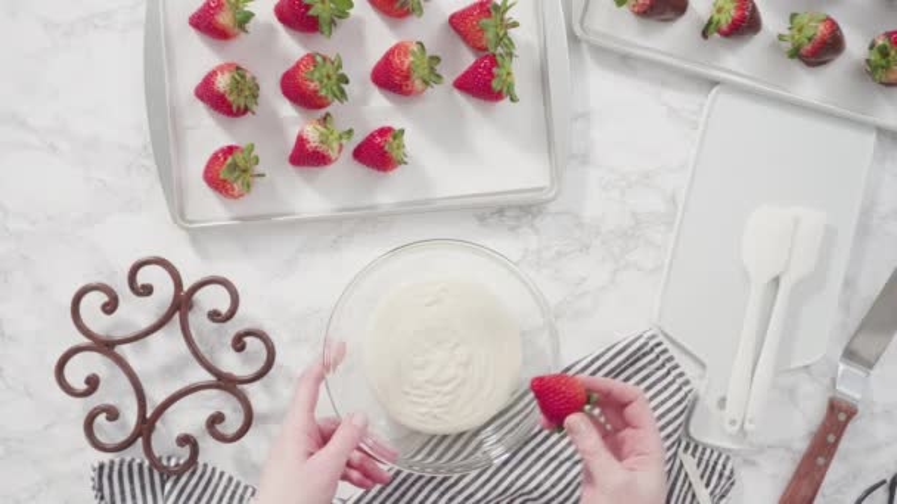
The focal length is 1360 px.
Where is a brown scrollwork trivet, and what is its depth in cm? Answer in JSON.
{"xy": [134, 380], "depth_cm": 107.8}
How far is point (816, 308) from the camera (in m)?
1.117
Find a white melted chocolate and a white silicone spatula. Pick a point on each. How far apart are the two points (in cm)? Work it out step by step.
White melted chocolate: pixel (443, 355), depth ≈ 104.0 cm
White silicone spatula: pixel (760, 274), depth ≈ 109.4 cm
Difference in the image plane ≈ 26.1 cm
Depth difference = 109.4 - 104.0 = 5.4 cm
Total distance = √(difference in the image plane² + depth difference²) = √(26.1² + 5.4²) = 26.7 cm
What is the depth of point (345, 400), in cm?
106.5
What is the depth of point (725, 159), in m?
1.114
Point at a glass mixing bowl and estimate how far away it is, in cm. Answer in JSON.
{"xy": [360, 329], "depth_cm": 107.7}
